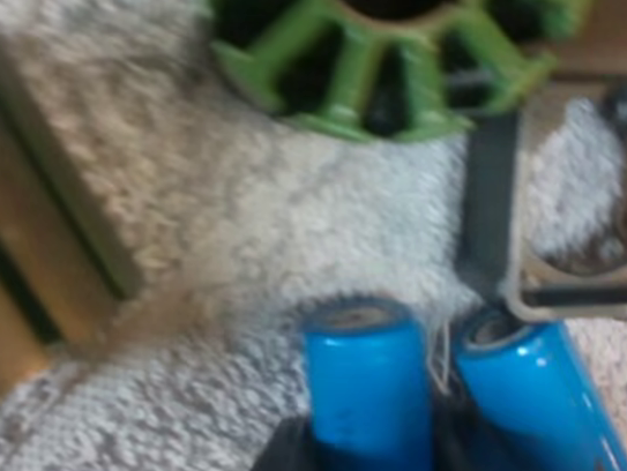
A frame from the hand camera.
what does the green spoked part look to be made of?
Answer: probably plastic or coated metal
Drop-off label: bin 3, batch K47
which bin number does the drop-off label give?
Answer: bin 3
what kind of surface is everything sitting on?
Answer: a pale, textured, carpet-like surface
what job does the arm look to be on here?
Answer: handling or sorting loose parts
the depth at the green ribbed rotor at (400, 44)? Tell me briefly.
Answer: About 6.7 centimeters from the camera.
